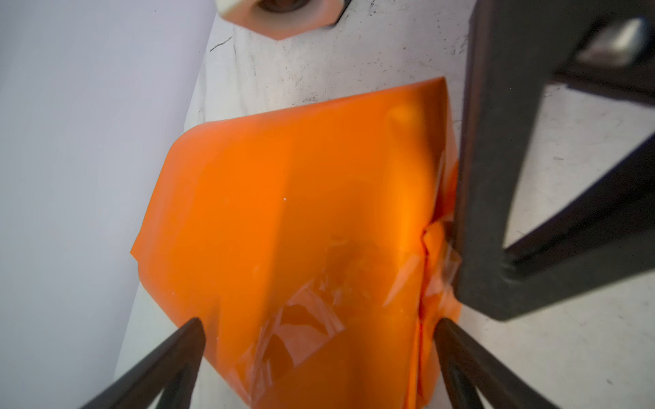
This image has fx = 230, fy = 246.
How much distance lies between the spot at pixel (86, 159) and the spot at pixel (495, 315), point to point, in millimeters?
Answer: Approximately 479 mm
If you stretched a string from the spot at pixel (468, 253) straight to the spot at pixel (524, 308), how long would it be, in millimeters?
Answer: Approximately 20 mm
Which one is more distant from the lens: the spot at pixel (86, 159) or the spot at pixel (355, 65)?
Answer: The spot at pixel (86, 159)
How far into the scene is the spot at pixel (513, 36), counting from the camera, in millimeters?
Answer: Approximately 38 mm
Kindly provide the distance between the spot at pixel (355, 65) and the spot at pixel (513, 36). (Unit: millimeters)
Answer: Approximately 190 mm
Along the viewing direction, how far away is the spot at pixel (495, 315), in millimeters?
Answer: Approximately 68 mm
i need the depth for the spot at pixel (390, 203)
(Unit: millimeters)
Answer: Approximately 79 mm
